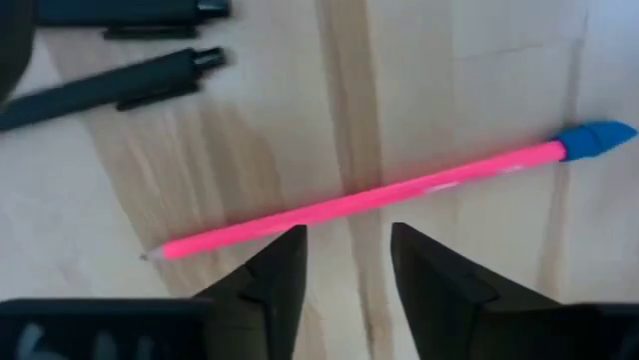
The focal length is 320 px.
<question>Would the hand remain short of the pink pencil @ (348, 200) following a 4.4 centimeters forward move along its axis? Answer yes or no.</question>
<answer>No.</answer>
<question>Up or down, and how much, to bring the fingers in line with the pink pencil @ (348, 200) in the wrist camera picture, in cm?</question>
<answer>0.7 centimeters up.</answer>
